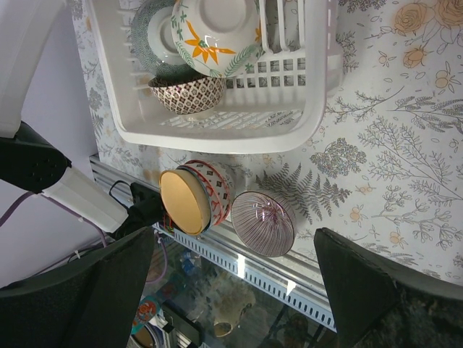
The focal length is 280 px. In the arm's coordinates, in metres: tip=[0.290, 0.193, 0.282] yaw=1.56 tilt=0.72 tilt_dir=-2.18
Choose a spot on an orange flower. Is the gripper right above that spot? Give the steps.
Orange flower: at (201, 48)
Going straight down, the gripper lands at: (367, 107)
Offset right in the image ≈ -0.168 m
Offset up in the image ≈ 0.065 m
Image right, in the arm's axes = (cos(yaw), sin(yaw)) = (cos(1.56), sin(1.56)) = (0.011, 1.000)
Image up, in the arm's axes = (-sin(yaw), cos(yaw)) = (-1.000, 0.011)
Move = offset right * image right + offset up * image up = -0.168 * (0.011, 1.000) + 0.065 * (-1.000, 0.011) = (-0.067, -0.167) m
Goal = tip + move = (0.290, 0.193) + (-0.067, -0.167) = (0.223, 0.026) m
Length of the move = sqrt((-0.067)^2 + (-0.167)^2) = 0.180 m
Lined up (within 0.02 m)? 0.180 >= 0.02, so no
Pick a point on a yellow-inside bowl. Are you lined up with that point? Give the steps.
Yellow-inside bowl: at (184, 196)
Going straight down, the gripper lands at: (367, 107)
Offset right in the image ≈ -0.214 m
Offset up in the image ≈ -0.146 m
Image right, in the arm's axes = (cos(yaw), sin(yaw)) = (cos(1.56), sin(1.56)) = (0.011, 1.000)
Image up, in the arm's axes = (-sin(yaw), cos(yaw)) = (-1.000, 0.011)
Move = offset right * image right + offset up * image up = -0.214 * (0.011, 1.000) + (-0.146) * (-1.000, 0.011) = (0.144, -0.216) m
Goal = tip + move = (0.290, 0.193) + (0.144, -0.216) = (0.434, -0.023) m
Length of the move = sqrt(0.144^2 + (-0.216)^2) = 0.260 m
Lined up (within 0.02 m)? 0.260 >= 0.02, so no
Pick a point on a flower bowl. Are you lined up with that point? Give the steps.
Flower bowl: at (215, 32)
Going straight down, the gripper lands at: (367, 107)
Offset right in the image ≈ -0.147 m
Offset up in the image ≈ 0.081 m
Image right, in the arm's axes = (cos(yaw), sin(yaw)) = (cos(1.56), sin(1.56)) = (0.011, 1.000)
Image up, in the arm's axes = (-sin(yaw), cos(yaw)) = (-1.000, 0.011)
Move = offset right * image right + offset up * image up = -0.147 * (0.011, 1.000) + 0.081 * (-1.000, 0.011) = (-0.083, -0.146) m
Goal = tip + move = (0.290, 0.193) + (-0.083, -0.146) = (0.207, 0.047) m
Length of the move = sqrt((-0.083)^2 + (-0.146)^2) = 0.168 m
Lined up (within 0.02 m)? 0.168 >= 0.02, so no
